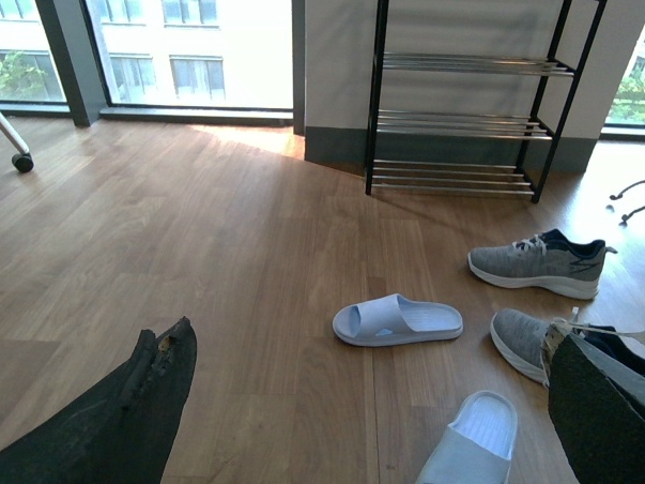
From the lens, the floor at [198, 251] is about 1001 mm away.
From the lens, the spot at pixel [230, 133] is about 1698 mm away.
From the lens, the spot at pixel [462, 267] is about 935 mm away.
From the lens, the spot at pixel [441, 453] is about 541 mm away.
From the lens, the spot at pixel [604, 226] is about 1079 mm away.
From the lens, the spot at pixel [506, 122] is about 1302 mm away.
